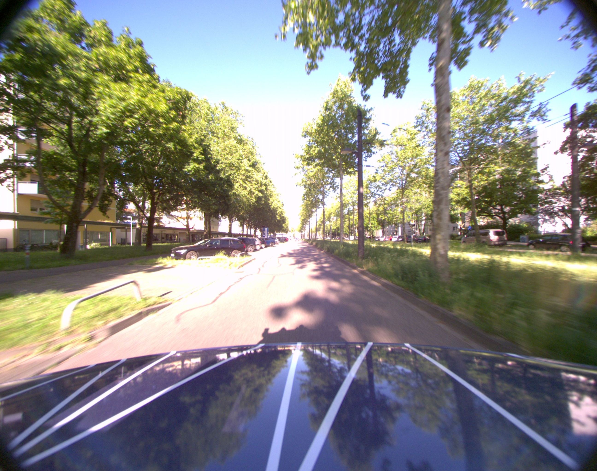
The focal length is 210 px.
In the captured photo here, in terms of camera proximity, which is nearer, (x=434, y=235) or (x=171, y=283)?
(x=434, y=235)

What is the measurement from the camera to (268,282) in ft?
25.6

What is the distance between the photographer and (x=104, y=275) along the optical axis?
8320mm

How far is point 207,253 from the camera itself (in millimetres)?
13051

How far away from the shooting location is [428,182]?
88.5 ft

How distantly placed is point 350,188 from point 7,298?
5402 cm

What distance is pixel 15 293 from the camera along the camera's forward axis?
570cm

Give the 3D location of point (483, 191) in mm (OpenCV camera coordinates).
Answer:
(22364, -5645, 25550)

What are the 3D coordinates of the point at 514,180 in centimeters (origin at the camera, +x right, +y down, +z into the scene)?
(2561, -683, 2494)

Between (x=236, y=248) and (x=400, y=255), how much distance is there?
33.8 ft

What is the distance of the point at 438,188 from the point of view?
5158 mm

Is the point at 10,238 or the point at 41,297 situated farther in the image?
the point at 10,238

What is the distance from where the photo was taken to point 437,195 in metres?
5.20

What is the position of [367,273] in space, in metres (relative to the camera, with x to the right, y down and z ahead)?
(2.61, 1.37, 8.08)

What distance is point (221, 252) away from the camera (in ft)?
45.0

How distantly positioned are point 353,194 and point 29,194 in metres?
54.8

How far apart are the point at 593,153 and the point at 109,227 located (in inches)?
2117

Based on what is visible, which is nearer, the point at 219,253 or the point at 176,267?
the point at 176,267

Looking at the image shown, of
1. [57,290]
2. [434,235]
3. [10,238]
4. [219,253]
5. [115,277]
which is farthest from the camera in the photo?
[10,238]

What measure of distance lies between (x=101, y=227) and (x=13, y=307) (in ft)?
115

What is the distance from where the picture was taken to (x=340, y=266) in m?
11.3

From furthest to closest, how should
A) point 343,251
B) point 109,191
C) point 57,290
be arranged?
point 109,191
point 343,251
point 57,290

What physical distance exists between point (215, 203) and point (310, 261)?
38.6 ft
